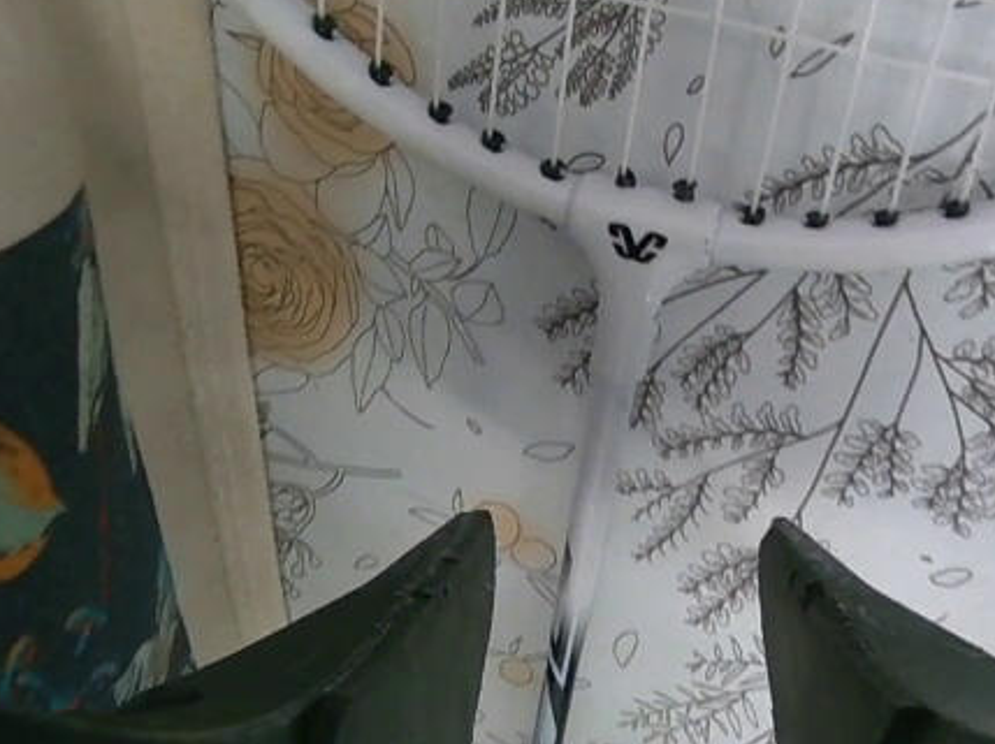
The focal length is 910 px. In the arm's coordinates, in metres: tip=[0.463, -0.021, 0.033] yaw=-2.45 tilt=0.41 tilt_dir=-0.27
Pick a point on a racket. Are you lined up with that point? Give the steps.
Racket: pixel (912, 63)
Where the gripper would land: (650, 472)
Offset right in the picture: about 0.035 m
Offset up in the picture: about 0.074 m
Picture right, in the arm's axes = (cos(yaw), sin(yaw)) = (cos(-2.45), sin(-2.45)) = (-0.770, -0.638)
Picture up, in the arm's axes = (-sin(yaw), cos(yaw)) = (0.638, -0.770)
Move = offset right * picture right + offset up * picture up = 0.035 * (-0.770, -0.638) + 0.074 * (0.638, -0.770) = (0.020, -0.079) m
Target = tip + move = (0.463, -0.021) + (0.020, -0.079) = (0.483, -0.100) m
Distance to move = sqrt(0.020^2 + (-0.079)^2) = 0.081 m
Lined up (within 0.02 m)? 0.081 >= 0.02, so no
